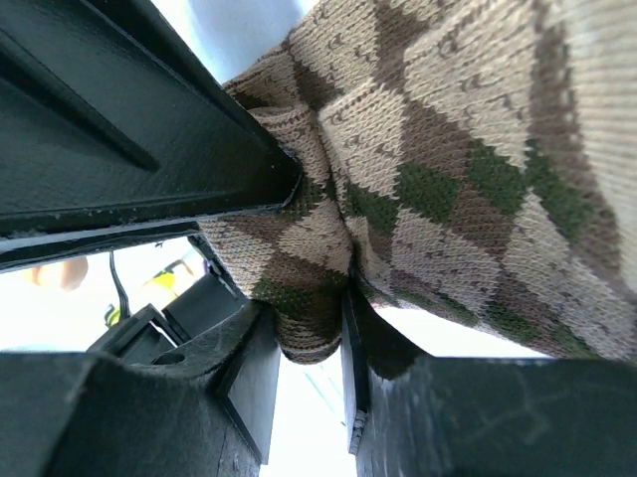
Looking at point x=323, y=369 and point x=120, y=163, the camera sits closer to point x=120, y=163.
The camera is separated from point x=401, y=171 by 0.08 metres.
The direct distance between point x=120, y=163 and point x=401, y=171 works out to 0.05 metres.
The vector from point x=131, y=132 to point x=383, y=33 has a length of 0.05 metres.
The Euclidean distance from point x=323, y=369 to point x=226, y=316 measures 0.12 metres.
